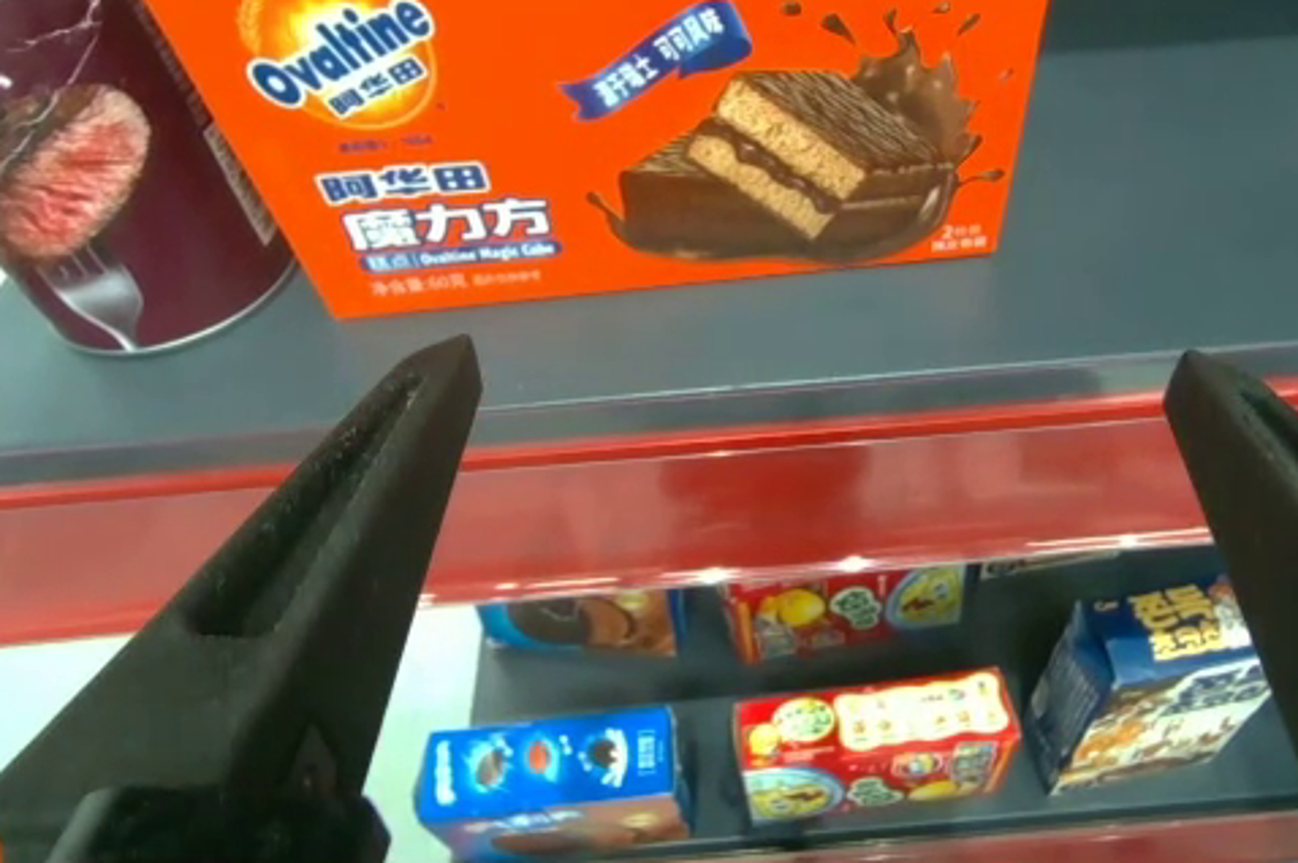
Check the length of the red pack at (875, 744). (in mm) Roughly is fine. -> Probably 143 mm.
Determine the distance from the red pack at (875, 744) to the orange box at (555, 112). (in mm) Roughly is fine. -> Best guess: 366 mm.
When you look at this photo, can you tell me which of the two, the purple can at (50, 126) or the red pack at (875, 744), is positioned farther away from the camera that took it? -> The more distant is the red pack.
